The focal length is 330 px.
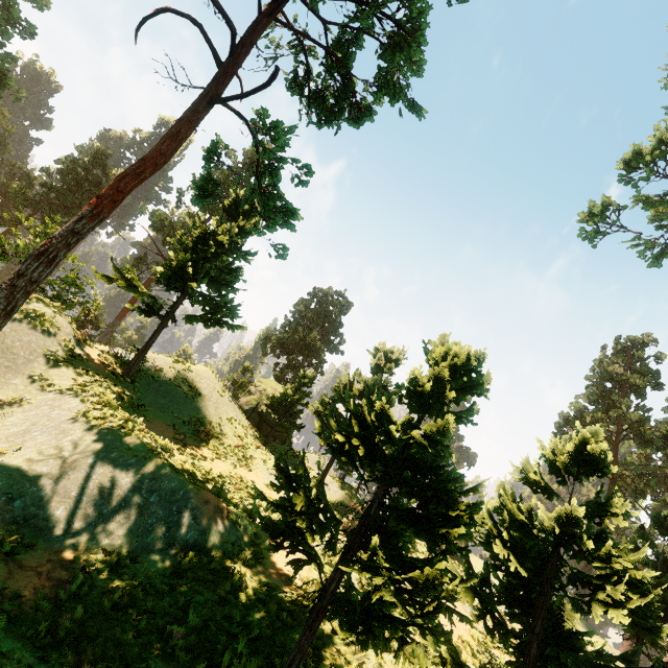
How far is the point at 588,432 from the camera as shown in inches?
228

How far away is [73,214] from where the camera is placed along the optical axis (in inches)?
1497

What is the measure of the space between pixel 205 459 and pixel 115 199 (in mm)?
10743

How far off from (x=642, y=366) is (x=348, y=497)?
36.8 m

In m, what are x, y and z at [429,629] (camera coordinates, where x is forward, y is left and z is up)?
(3.98, -1.14, -3.53)

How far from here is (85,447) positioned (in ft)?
32.2

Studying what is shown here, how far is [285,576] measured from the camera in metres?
9.48

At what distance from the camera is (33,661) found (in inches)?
213

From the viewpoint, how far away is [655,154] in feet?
55.4

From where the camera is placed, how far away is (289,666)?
447 centimetres

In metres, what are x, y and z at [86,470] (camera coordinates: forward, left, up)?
(9.27, 6.88, -3.78)

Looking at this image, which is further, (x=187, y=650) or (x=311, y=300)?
(x=311, y=300)

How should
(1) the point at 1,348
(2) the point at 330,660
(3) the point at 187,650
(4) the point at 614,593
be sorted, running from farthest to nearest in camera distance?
(1) the point at 1,348 > (2) the point at 330,660 > (3) the point at 187,650 > (4) the point at 614,593

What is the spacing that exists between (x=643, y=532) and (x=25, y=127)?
118192 millimetres

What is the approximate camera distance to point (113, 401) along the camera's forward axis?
1231cm

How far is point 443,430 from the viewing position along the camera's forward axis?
4430mm

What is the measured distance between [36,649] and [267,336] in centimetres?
3869

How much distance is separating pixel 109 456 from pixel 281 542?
7.24 m

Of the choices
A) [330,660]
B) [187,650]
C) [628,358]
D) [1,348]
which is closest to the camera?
[187,650]

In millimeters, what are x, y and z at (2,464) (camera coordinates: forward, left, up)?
(8609, 8542, -3376)

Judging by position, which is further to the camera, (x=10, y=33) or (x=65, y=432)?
(x=10, y=33)

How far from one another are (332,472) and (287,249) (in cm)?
2426

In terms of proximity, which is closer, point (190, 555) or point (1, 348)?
point (190, 555)
